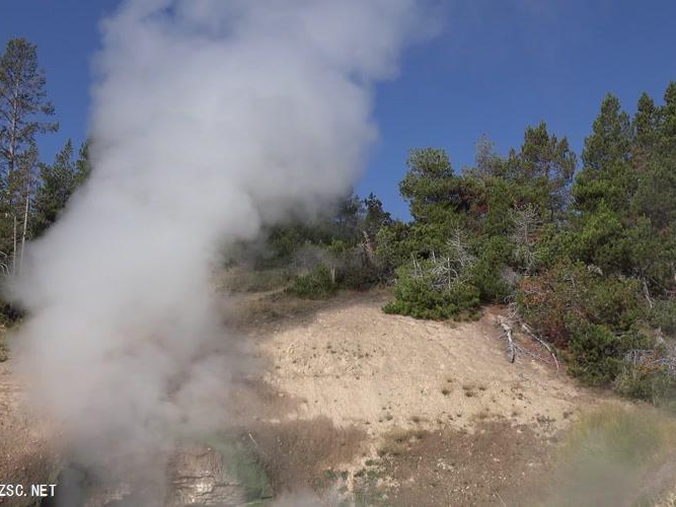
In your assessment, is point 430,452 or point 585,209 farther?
point 585,209

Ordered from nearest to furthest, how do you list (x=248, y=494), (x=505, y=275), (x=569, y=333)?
(x=248, y=494)
(x=569, y=333)
(x=505, y=275)

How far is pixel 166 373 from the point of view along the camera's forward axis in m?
13.9

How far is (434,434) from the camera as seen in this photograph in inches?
545

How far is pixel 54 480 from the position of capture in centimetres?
1099

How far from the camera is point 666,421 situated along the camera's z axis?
14.0 m

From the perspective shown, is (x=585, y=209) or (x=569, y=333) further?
(x=585, y=209)

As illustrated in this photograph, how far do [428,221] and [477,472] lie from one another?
15.5m

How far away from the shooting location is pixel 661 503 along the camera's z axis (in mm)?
10138

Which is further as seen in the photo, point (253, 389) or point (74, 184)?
point (74, 184)

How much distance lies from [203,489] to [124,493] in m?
1.35

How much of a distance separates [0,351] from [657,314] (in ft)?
58.1

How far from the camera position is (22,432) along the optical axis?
11.8 meters

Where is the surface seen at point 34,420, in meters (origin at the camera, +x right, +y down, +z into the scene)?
(-5.72, 3.15, 12.18)

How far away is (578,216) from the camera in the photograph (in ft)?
76.5

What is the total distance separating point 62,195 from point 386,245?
44.9ft

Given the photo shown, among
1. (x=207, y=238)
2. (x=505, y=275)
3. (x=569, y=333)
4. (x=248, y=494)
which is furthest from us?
(x=505, y=275)

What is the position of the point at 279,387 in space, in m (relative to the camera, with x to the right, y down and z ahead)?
(-1.34, 3.07, 14.99)

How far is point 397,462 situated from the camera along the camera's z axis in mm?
12816

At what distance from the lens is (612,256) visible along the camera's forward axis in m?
20.6

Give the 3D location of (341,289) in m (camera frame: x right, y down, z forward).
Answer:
(0.11, 1.33, 24.34)

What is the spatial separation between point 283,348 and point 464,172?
69.4 ft

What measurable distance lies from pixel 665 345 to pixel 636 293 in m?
2.93
